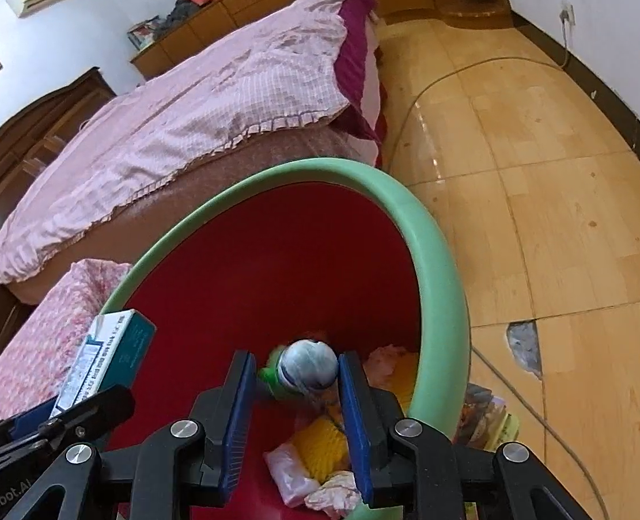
- the spot at pixel [233, 38] distance to camera: 159.4 centimeters
- the spot at pixel [211, 50] depth estimate: 169.1 centimeters
- measured depth of the spot at pixel [158, 320]: 25.5 centimeters
- viewer distance to the spot at pixel [197, 492]: 6.1 centimeters
- the spot at pixel [106, 202]/the spot at pixel [495, 82] farther from lens: the spot at pixel [495, 82]
- the spot at pixel [197, 492] ↔ the spot at pixel [495, 82] distance: 162.7 centimeters
- camera depth of the spot at pixel [476, 208]: 90.3 centimeters
- real distance the spot at pixel [476, 208] to the spot at pixel [106, 202]: 101.9 centimeters
